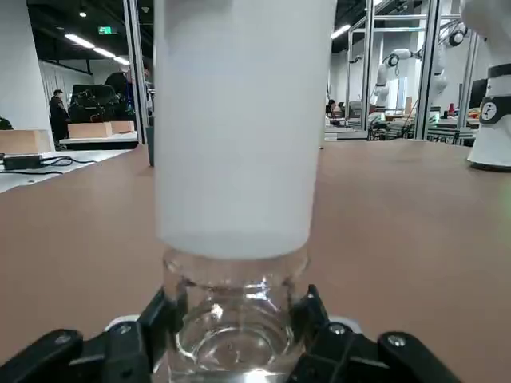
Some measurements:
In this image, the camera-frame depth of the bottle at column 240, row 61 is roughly 3.9 inches.
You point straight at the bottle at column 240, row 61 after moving 0.2 inches right and 3.9 inches up.
